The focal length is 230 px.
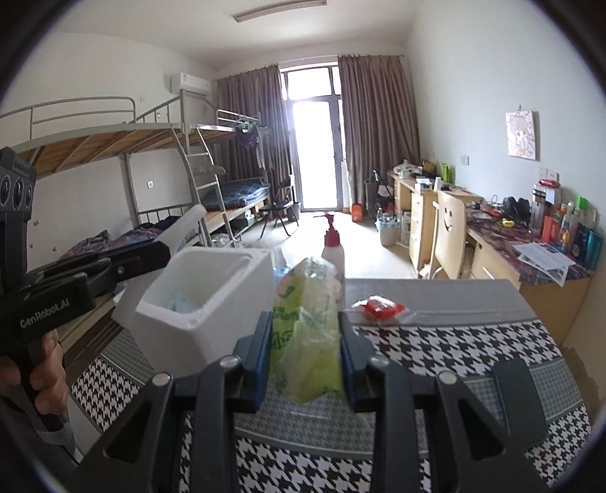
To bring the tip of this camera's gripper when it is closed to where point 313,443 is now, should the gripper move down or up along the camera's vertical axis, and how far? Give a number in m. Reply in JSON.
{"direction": "down", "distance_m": 0.182}

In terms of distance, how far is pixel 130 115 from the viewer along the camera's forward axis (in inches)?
69.76

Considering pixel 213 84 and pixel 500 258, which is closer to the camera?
pixel 500 258

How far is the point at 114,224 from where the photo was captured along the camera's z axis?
1874 millimetres

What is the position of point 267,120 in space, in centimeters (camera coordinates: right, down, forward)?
(-59.3, -228.1, 333.4)

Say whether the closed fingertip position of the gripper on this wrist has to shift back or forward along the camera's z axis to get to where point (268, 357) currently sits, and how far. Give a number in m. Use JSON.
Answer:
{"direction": "back", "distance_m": 0.038}

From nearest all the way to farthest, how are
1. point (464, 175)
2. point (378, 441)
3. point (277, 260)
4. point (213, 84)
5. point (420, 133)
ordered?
1. point (378, 441)
2. point (277, 260)
3. point (464, 175)
4. point (420, 133)
5. point (213, 84)

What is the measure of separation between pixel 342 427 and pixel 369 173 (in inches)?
143.73

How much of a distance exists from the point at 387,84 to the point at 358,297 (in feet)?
12.411

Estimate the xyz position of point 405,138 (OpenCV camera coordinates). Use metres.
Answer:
(1.601, -1.877, 3.046)

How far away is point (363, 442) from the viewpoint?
0.203 metres

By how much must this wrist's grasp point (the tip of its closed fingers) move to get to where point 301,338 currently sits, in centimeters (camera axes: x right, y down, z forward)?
(-0.2, -0.6, -4.2)

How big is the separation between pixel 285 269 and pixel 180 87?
3.528m

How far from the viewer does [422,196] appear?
1542 mm

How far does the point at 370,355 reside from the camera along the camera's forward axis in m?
0.082

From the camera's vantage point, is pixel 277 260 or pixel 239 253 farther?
pixel 277 260

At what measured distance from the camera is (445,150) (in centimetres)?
205.0

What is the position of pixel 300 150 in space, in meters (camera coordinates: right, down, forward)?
(-0.048, -1.817, 3.640)

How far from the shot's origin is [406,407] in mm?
53

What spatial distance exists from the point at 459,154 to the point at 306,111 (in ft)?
8.545

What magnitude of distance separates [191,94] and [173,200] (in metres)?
1.797

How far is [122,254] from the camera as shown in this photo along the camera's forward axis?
112 mm

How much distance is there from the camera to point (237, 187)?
11.608 ft

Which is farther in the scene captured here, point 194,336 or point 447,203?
point 447,203

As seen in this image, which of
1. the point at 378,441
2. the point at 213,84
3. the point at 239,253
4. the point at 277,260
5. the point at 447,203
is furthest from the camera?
the point at 213,84

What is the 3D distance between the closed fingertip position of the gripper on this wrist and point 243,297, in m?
0.151

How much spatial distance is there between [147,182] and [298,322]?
3051mm
